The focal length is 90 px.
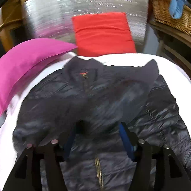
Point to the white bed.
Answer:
(185, 88)

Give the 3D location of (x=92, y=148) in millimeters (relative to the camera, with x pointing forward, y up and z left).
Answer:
(174, -117, 6)

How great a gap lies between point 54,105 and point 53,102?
0.02m

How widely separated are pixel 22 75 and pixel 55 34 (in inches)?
24.78

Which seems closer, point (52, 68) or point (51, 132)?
point (51, 132)

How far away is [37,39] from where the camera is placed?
0.32 m

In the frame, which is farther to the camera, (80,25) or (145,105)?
(80,25)

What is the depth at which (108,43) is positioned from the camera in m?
0.55

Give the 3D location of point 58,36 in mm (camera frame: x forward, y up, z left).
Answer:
(653, 547, 343)

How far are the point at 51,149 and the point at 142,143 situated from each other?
8.4 cm

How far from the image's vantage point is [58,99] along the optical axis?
251 millimetres

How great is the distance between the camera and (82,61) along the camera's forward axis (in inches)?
15.82

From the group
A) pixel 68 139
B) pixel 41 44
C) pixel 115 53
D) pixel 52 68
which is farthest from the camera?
pixel 115 53

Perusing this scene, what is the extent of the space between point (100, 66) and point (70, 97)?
0.19 meters

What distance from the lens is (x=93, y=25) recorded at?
1.767ft

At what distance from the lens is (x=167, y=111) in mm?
167

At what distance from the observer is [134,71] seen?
0.32m

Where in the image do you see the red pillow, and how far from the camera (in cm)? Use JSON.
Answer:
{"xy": [103, 32], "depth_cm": 53.9}

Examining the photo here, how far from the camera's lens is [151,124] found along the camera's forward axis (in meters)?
0.16

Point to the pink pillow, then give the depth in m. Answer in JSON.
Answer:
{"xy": [23, 64], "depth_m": 0.263}
